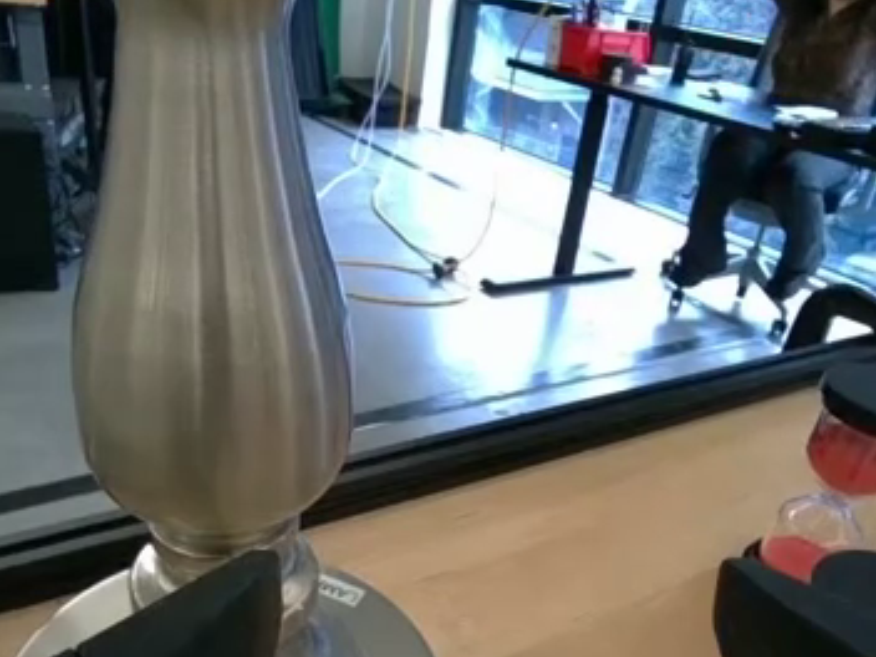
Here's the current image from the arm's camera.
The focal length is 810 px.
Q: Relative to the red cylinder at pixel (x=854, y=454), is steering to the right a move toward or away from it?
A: toward
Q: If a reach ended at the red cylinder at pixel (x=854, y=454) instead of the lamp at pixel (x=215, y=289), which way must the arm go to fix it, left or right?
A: left
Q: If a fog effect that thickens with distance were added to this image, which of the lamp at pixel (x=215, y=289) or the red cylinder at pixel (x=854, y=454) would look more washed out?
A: the red cylinder
